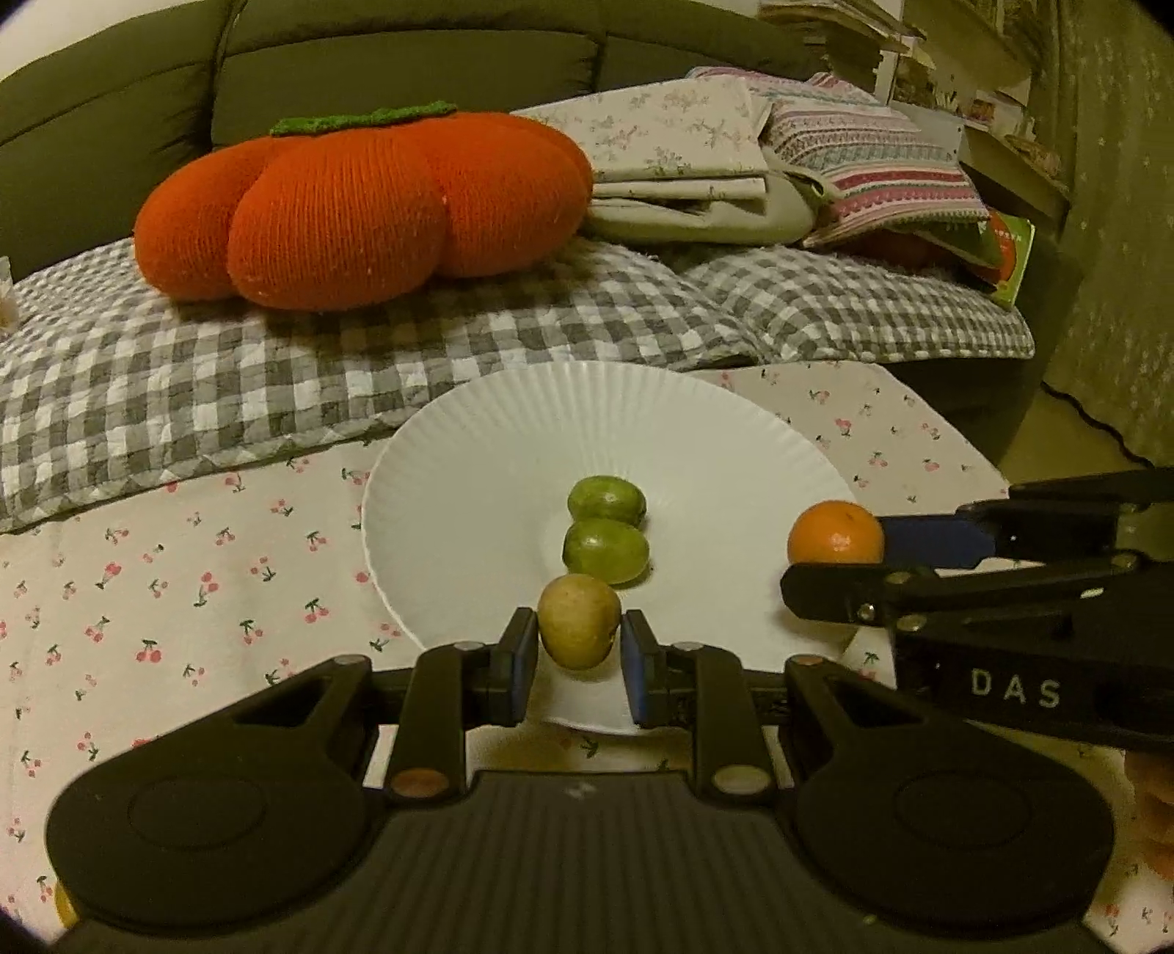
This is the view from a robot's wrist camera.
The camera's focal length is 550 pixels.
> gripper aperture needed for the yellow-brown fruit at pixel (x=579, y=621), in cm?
2.2cm.
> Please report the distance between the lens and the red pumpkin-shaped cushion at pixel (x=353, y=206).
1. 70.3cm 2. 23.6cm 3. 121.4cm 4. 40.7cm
2
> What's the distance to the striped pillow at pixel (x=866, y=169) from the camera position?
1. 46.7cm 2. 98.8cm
1
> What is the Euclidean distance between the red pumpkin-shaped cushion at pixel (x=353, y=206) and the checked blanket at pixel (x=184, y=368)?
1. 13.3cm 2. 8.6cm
1
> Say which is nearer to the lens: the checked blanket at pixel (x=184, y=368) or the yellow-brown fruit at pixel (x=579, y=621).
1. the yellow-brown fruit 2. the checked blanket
1
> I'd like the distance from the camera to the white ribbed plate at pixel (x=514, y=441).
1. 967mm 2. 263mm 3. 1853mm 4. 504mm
2
